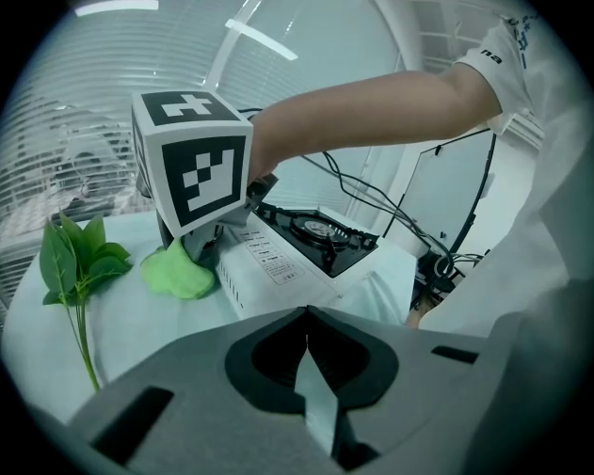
Can you measure point 410,188 to point 369,221?
[a] 199 mm [b] 1481 mm [c] 758 mm [d] 388 mm
[c] 758 mm
Please report the distance between the lens and point 200,224.
[a] 90 mm [b] 23 mm [c] 45 mm [d] 178 mm
[a] 90 mm
Length of the straight line joining point 324,186 and point 200,224?
[a] 478 mm [b] 818 mm
[b] 818 mm
